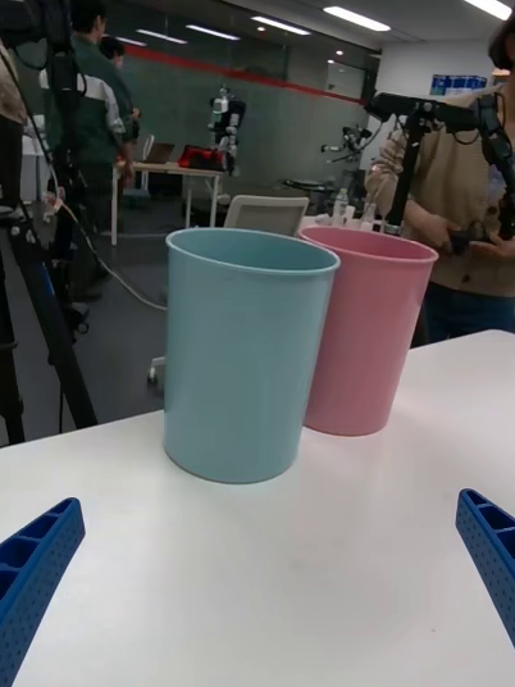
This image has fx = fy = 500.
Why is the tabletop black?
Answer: It's actually white.
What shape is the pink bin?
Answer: It is a round, open-topped bin that tapers slightly toward the base.
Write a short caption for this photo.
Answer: Two bins on a table in a robotics workspace
Quick one: the light blue bin at column 244, row 350 nearer the lens than the point at column 438, row 333?
Answer: yep
In terms of depth, which comes first from the camera: the point at column 386, row 376 or the point at column 226, row 53?
Answer: Should be the point at column 386, row 376.
